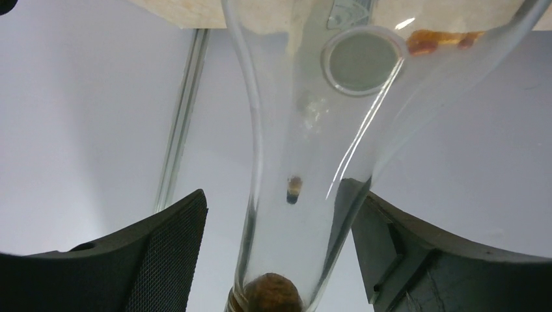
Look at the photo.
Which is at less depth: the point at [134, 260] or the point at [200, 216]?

The point at [134, 260]

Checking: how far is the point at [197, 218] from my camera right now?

12.8 cm

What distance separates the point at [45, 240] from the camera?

58.3 cm

